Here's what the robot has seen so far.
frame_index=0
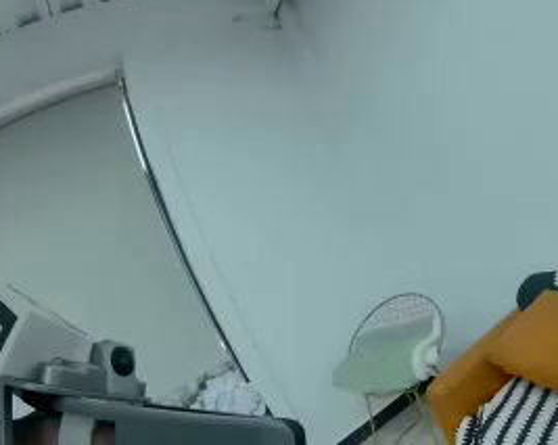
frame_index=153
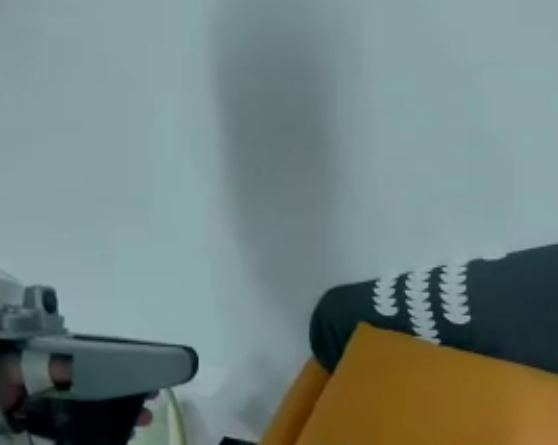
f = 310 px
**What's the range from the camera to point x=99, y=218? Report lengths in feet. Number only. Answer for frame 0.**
5.8

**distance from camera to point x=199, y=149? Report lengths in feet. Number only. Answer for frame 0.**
5.7

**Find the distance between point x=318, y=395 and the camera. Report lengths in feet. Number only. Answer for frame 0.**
4.9

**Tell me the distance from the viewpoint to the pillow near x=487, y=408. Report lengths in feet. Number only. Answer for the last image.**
1.0

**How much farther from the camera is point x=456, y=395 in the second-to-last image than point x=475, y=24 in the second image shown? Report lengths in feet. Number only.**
1.4

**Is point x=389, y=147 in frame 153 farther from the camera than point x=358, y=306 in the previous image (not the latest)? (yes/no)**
no

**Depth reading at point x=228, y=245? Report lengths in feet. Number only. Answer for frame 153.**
2.6

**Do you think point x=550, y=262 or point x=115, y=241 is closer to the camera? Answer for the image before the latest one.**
point x=550, y=262

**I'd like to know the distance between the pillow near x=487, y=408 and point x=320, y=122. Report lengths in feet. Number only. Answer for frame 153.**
1.7

